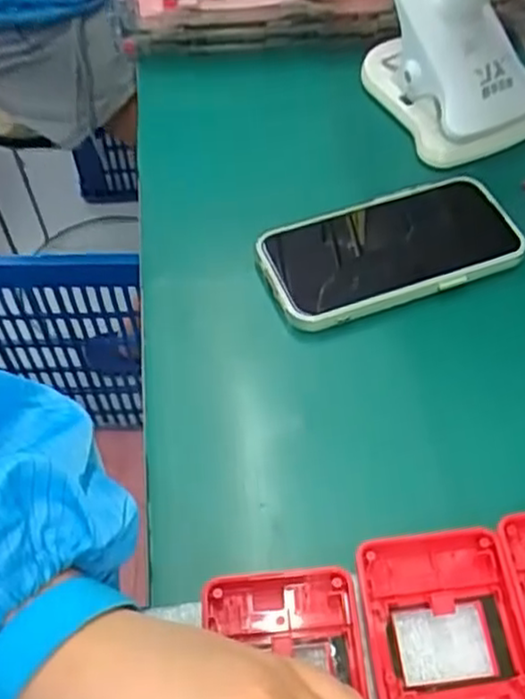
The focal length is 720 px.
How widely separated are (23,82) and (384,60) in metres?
0.512

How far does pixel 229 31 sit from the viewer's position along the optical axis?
1.872ft

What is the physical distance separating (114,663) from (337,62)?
493mm

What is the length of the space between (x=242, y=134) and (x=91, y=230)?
0.975 meters

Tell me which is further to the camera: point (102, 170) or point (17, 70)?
point (102, 170)

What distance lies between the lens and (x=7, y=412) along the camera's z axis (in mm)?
306

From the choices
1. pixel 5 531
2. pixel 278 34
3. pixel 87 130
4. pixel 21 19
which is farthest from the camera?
pixel 87 130

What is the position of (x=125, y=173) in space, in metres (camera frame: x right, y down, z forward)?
(-0.287, -0.367, 1.582)

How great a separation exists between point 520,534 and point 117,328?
81.8 cm

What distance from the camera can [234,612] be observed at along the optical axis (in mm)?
286

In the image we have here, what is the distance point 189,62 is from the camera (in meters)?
0.591

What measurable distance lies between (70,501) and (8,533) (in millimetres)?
27

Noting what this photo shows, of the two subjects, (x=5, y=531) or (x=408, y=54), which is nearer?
(x=5, y=531)

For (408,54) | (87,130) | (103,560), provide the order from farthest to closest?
(87,130), (408,54), (103,560)

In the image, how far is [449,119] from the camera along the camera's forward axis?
1.618 ft

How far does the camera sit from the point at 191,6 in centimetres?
54.3

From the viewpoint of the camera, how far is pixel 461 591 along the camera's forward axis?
0.946ft

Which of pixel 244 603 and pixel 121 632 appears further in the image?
pixel 244 603

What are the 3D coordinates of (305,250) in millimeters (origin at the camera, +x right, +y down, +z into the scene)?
(38, -83, 618)

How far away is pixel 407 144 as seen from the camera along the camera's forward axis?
1.767 feet

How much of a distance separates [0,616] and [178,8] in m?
0.456

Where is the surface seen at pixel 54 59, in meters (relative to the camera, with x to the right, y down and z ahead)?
(-0.227, -0.317, 0.841)

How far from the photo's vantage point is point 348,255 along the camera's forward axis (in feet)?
2.017
